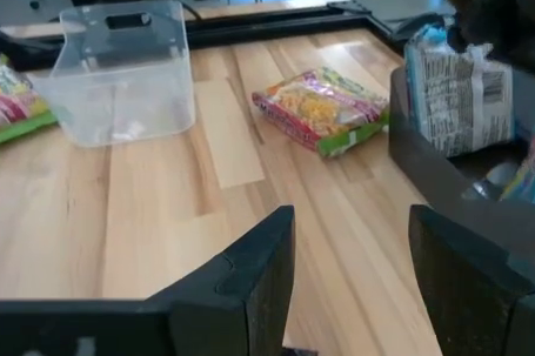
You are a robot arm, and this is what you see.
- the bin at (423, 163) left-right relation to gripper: right
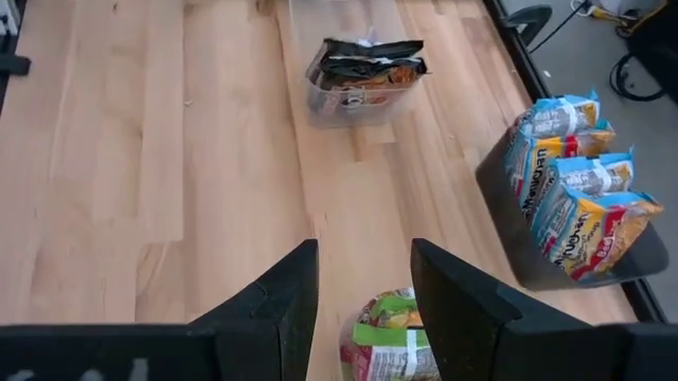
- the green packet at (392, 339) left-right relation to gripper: right
